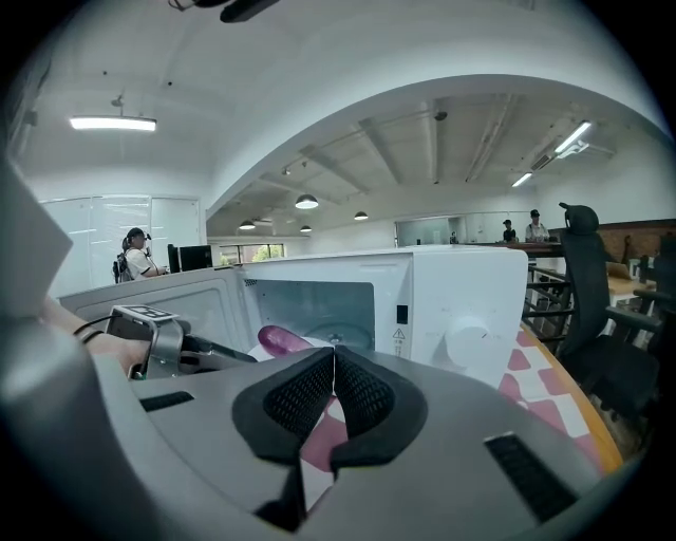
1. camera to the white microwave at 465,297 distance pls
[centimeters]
10.7 cm
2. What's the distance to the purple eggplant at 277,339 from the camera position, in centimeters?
23.5 cm
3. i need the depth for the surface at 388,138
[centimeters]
286.5 cm
